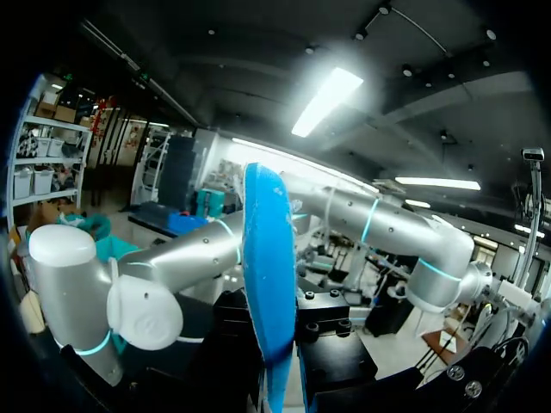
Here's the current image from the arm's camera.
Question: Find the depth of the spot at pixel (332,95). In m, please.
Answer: roughly 1.676 meters

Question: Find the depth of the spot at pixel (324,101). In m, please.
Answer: roughly 1.843 meters

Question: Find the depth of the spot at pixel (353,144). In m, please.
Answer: roughly 3.487 meters

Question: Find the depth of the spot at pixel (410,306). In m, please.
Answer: roughly 1.553 meters

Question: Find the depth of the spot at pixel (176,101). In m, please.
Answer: roughly 2.954 meters

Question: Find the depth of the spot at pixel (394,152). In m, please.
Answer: roughly 3.042 meters

